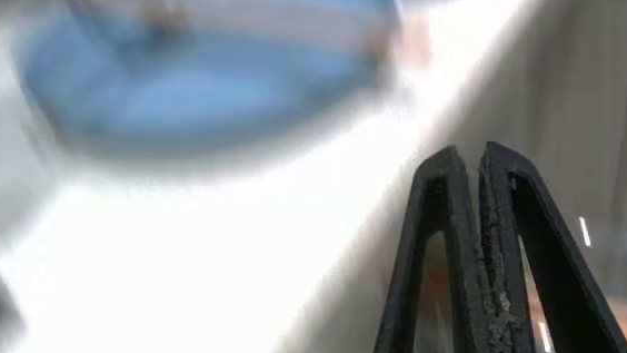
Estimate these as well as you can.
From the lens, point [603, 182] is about 70.7 cm away.
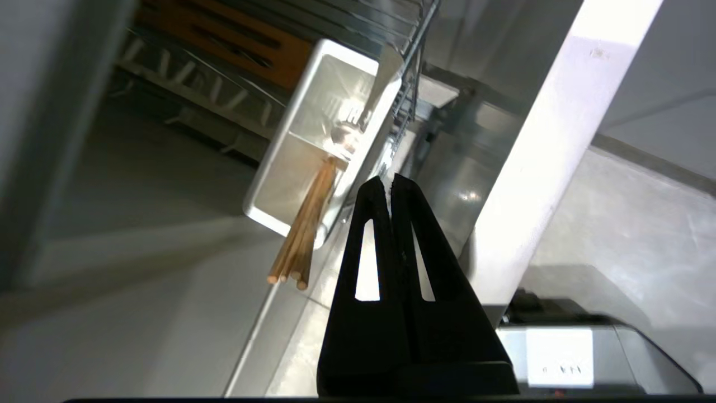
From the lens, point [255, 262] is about 43.6 cm away.
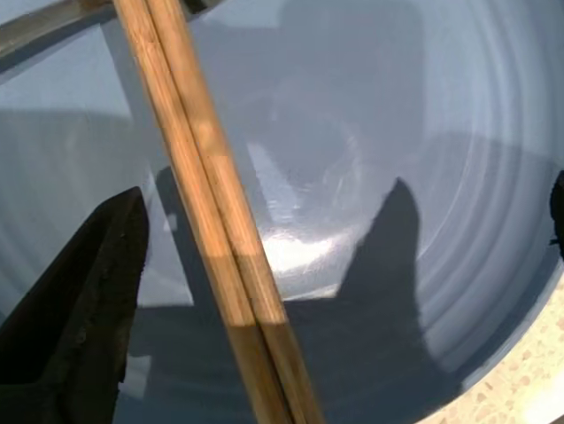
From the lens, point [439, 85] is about 18.9 cm away.
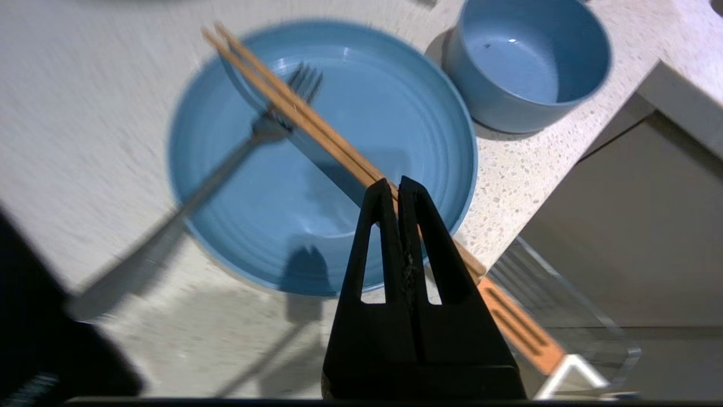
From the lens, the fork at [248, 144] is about 25.7 cm away.
